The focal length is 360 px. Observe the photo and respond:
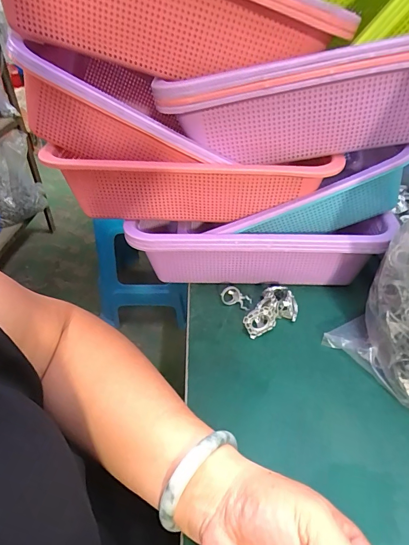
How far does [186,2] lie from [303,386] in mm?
327

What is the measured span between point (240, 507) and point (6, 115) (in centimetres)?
167.2

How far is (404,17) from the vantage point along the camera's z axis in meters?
0.281

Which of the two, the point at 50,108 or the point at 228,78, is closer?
the point at 228,78

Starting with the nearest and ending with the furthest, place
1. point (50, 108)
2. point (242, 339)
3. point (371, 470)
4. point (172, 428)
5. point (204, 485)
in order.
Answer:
point (204, 485)
point (172, 428)
point (371, 470)
point (50, 108)
point (242, 339)

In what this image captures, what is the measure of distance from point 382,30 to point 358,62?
0.130 ft

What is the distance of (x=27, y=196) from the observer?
60.18 inches

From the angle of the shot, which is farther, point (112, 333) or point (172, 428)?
point (112, 333)

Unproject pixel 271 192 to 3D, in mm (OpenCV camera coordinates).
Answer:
(67, -80, 363)

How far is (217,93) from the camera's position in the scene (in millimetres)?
288

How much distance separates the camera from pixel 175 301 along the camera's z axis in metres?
1.249

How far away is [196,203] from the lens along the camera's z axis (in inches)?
14.83

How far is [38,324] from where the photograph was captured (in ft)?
0.899

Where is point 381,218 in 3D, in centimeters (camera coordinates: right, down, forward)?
(19.9, -6.1, 40.3)

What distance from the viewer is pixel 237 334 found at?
1.269ft

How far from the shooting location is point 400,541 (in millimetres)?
245

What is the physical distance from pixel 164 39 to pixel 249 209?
6.77 inches

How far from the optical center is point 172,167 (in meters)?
0.332

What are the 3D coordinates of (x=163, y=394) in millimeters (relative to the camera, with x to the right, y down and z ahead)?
(-30, 91, 267)

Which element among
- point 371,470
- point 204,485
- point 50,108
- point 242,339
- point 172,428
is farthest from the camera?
point 242,339

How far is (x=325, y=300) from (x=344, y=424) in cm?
15.6

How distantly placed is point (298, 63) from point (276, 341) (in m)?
0.255

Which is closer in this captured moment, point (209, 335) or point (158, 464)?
point (158, 464)
